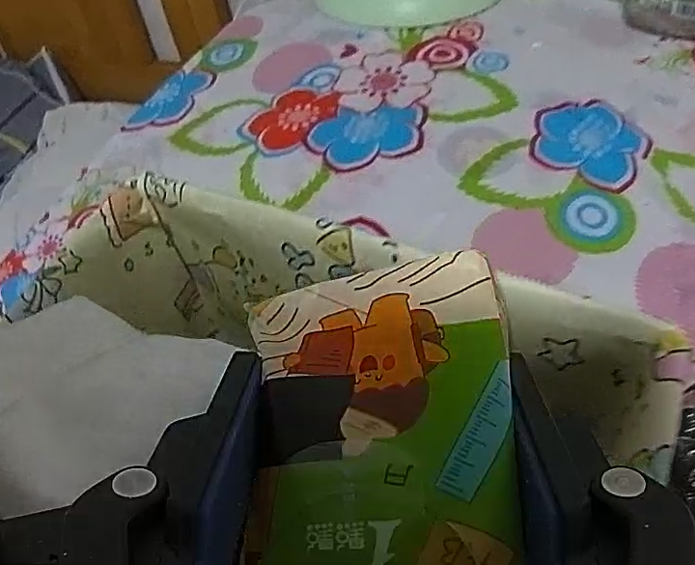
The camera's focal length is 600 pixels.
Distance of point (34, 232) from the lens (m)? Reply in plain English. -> 0.351 meters, roughly.
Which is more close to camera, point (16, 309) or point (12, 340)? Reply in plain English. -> Closer: point (12, 340)
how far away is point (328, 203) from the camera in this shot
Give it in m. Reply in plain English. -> That's 0.327 meters.
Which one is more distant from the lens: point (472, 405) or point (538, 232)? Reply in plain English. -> Looks like point (538, 232).
